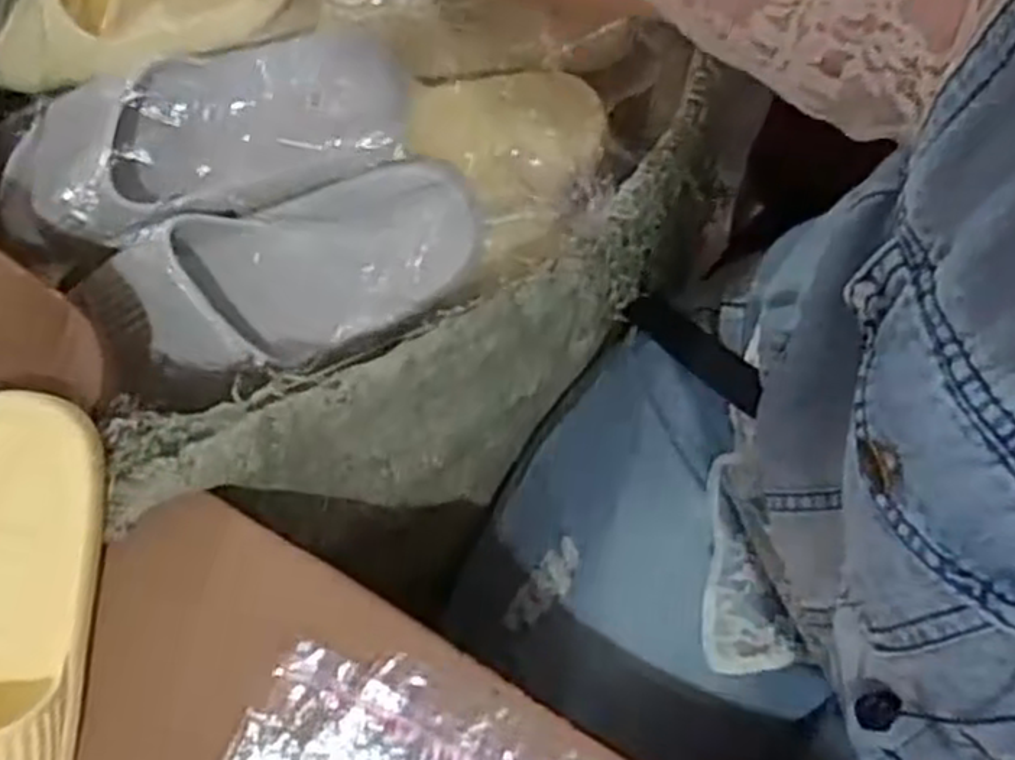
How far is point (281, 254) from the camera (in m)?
0.566
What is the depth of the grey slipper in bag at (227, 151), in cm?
61.0
